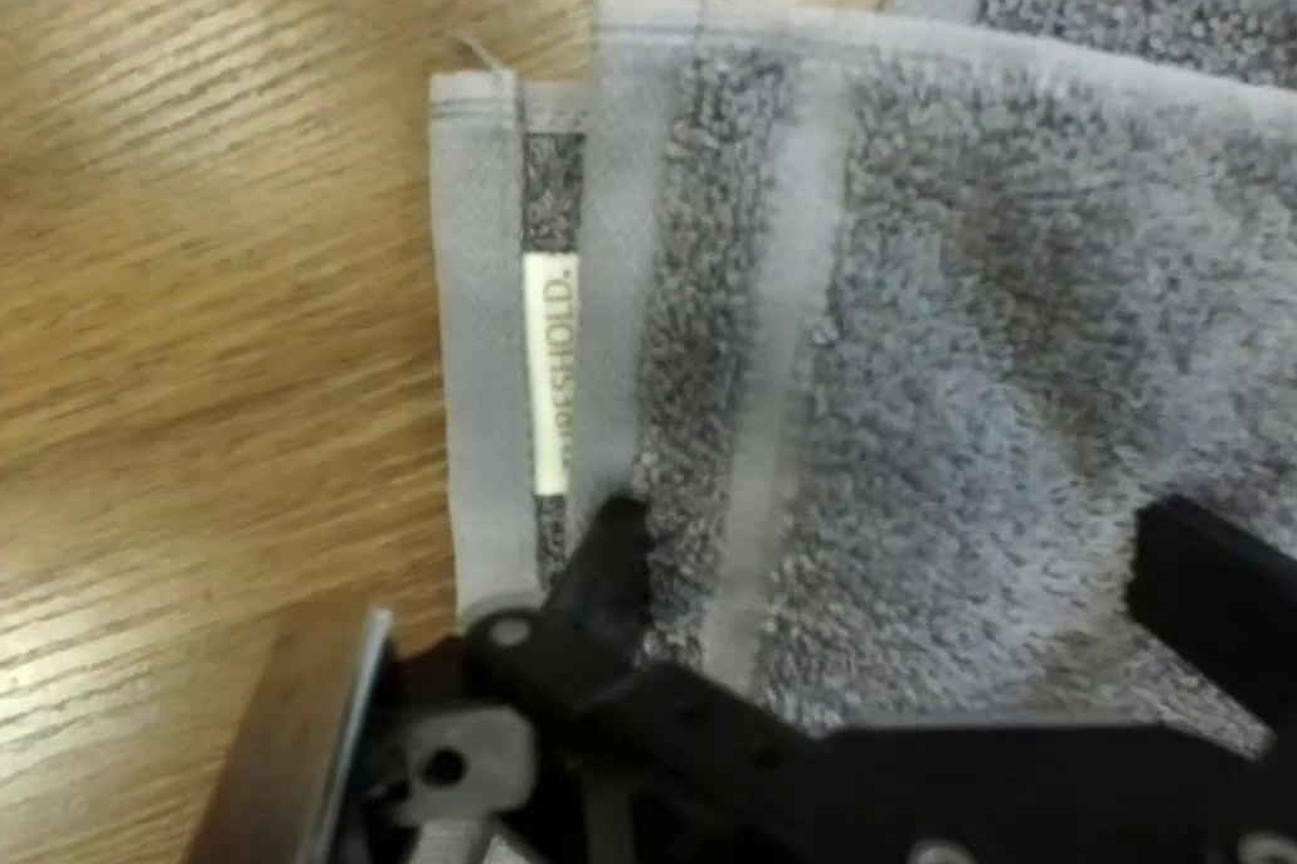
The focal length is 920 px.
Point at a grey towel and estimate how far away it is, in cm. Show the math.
Position in the image: (1028, 282)
Edge pixels: (1046, 708), (1077, 48)
Span in pixels = √((1077 - 1046)² + (708 - 48)²) = 661 px
Real span ≈ 11.1 cm
Depth = focal length × real span / span in pixels = 920 × 11.1 / 661 = 15.4 cm
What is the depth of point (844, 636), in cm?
16.1
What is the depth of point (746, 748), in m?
0.084
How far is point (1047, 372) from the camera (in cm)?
15.4
